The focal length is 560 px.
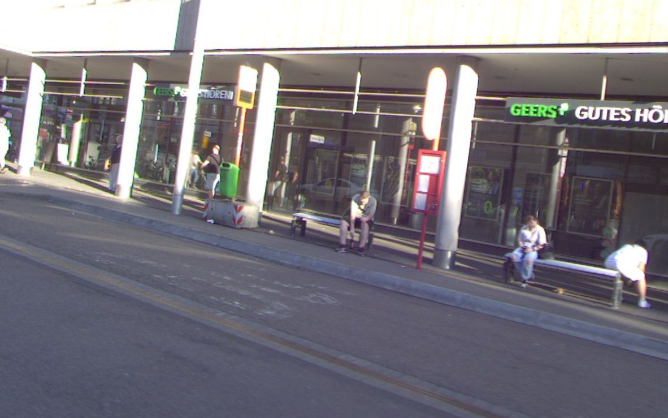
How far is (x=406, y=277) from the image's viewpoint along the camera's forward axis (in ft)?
27.8

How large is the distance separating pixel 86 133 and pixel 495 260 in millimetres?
20206

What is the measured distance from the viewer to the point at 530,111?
922 centimetres

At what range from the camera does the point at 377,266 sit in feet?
30.8

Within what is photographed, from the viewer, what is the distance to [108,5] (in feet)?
55.0

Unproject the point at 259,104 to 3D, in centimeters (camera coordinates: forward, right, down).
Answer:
(1575, -200, -278)

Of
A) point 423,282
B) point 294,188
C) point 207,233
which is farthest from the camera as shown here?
point 294,188

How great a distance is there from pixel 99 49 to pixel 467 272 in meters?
12.7

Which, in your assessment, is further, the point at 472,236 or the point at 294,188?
the point at 294,188

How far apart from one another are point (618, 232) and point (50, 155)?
74.8 ft

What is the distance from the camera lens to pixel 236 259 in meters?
9.43

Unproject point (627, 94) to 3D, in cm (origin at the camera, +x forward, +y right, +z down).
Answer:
(1095, 617, -230)

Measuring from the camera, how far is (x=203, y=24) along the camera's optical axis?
13641mm

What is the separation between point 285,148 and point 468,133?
11547 millimetres

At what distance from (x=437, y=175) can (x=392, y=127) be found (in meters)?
8.03

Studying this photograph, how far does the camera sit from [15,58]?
2037 centimetres

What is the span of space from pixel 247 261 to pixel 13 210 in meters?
5.71

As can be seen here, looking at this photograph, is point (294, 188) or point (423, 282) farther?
point (294, 188)

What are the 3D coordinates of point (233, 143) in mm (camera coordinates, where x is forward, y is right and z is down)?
(19204, -3284, -2103)

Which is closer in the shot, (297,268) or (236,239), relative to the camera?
(297,268)

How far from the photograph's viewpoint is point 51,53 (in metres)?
18.7

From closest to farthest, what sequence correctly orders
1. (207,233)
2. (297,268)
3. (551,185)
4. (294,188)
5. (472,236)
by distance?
(297,268)
(207,233)
(551,185)
(472,236)
(294,188)

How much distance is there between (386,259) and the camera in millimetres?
10497
